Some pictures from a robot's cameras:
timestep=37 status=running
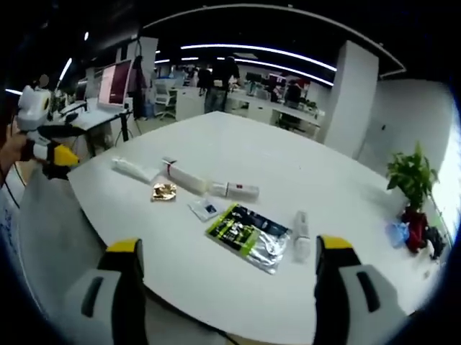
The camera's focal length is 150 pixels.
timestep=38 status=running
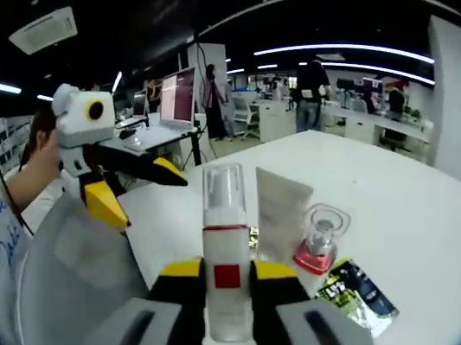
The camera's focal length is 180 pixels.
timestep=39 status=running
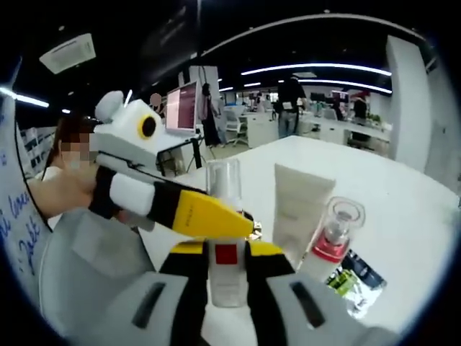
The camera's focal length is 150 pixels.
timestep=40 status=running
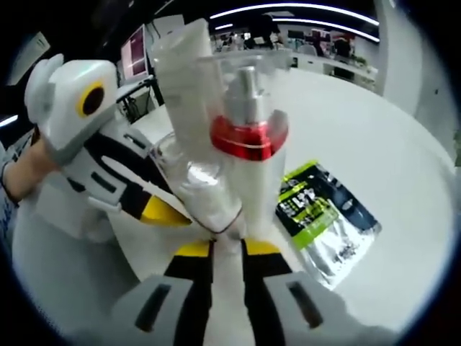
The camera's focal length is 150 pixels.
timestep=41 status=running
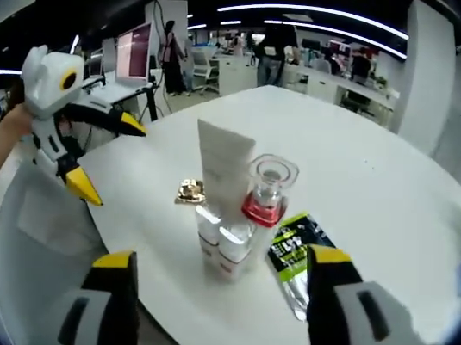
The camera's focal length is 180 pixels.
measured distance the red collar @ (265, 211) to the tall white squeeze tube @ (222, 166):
54 millimetres
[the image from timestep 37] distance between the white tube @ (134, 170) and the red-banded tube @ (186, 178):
163 millimetres
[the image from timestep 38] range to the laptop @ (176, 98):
698 millimetres
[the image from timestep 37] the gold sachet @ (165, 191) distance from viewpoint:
357 millimetres
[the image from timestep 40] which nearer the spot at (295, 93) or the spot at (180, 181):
The spot at (180, 181)
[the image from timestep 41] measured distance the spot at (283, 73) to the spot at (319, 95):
556 millimetres
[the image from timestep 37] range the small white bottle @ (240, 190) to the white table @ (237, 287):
228 millimetres
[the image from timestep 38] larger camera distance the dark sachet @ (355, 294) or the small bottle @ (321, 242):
The dark sachet
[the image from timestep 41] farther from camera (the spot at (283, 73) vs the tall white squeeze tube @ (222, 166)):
The spot at (283, 73)
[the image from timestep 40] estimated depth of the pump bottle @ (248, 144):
66 millimetres
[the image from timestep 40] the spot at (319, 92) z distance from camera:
424 millimetres
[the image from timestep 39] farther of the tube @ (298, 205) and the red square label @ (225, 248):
The tube
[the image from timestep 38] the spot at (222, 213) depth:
108 millimetres
